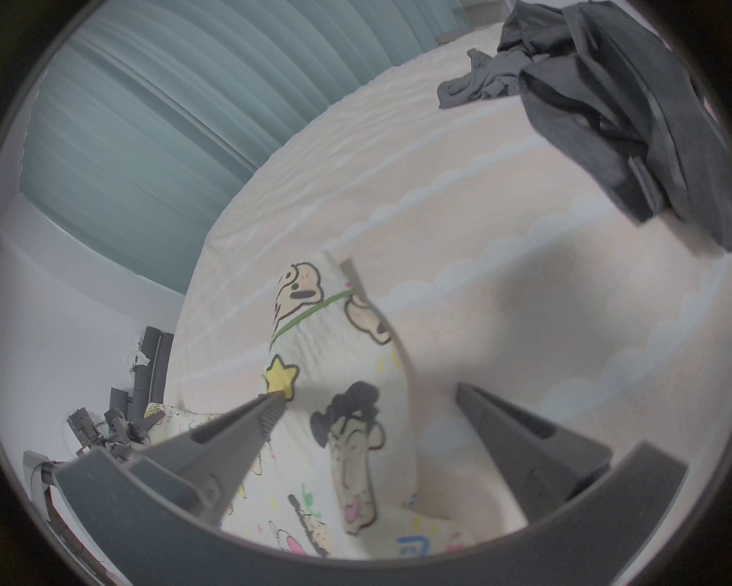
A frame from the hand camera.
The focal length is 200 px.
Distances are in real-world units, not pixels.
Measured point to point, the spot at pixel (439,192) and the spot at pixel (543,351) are 117 mm apart.
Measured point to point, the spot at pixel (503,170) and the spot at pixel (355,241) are 121 mm apart.
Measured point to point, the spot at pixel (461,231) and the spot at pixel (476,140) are 102 mm apart.
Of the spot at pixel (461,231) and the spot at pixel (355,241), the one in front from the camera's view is the spot at pixel (461,231).
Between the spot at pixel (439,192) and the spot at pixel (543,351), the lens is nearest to the spot at pixel (543,351).
